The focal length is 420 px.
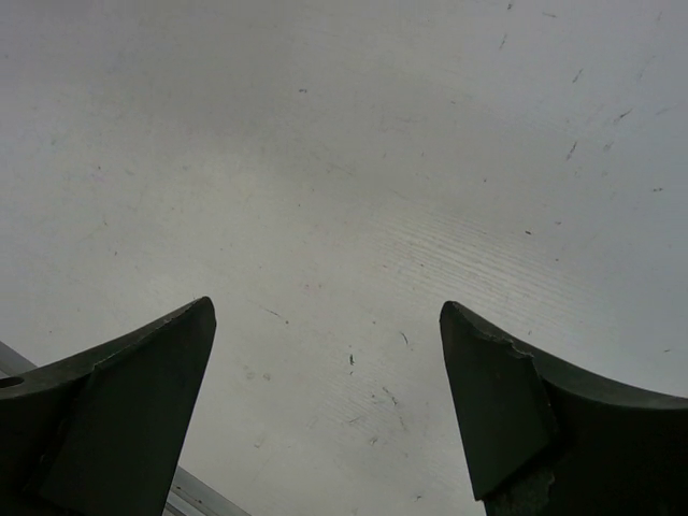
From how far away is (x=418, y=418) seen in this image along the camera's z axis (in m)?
0.32

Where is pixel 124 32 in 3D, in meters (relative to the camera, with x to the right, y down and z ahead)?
(-0.223, -0.234, 0.421)

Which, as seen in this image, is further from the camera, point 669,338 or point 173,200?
point 173,200

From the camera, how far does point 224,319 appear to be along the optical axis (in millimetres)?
363

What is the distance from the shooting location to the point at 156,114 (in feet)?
1.32

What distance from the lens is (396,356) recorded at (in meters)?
0.33

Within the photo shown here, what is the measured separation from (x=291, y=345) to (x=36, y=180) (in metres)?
0.33

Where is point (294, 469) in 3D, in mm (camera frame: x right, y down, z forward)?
(-40, 164, 336)

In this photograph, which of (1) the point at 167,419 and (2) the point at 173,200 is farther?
(2) the point at 173,200

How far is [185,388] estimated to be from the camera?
0.402 feet

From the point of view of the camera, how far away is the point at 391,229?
1.107 ft

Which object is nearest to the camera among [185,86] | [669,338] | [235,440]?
[669,338]

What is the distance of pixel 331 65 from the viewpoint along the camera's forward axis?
364mm

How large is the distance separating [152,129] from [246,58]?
0.371 feet

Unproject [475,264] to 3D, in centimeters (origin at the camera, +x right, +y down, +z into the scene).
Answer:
(10.0, 0.0, 32.0)

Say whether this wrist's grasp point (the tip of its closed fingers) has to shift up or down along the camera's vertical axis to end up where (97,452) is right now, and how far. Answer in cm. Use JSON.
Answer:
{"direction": "down", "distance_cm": 1.9}

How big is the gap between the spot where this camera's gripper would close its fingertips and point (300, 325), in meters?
0.20

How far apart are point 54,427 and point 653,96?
38.9cm

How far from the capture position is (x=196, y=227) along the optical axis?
37.9 cm

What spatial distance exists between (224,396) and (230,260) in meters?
0.12

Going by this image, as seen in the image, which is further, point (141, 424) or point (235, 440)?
point (235, 440)

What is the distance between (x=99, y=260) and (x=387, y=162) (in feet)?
0.94

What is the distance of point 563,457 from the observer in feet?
0.22

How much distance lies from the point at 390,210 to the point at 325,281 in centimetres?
7.8

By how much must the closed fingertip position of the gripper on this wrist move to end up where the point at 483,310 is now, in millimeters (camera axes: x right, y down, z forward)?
(110, 18, 166)

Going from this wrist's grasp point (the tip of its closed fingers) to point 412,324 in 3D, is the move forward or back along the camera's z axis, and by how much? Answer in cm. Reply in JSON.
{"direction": "forward", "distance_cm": 17.7}

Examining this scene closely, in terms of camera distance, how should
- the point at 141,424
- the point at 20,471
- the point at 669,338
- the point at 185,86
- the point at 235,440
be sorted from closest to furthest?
the point at 20,471 → the point at 141,424 → the point at 669,338 → the point at 235,440 → the point at 185,86
